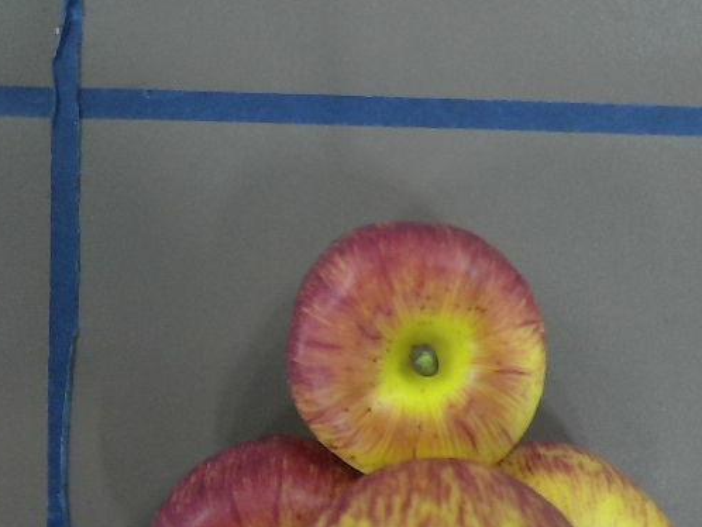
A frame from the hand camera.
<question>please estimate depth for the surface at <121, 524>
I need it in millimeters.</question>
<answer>212 mm.</answer>
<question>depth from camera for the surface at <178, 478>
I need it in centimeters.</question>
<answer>21.2 cm.</answer>
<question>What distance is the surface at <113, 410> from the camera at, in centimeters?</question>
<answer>21.3 cm.</answer>
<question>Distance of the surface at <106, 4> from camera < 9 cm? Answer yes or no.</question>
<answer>No.</answer>
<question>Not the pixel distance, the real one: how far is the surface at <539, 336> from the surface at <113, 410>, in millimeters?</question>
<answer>137 mm.</answer>
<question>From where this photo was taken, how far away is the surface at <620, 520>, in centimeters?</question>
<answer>16.0 cm.</answer>
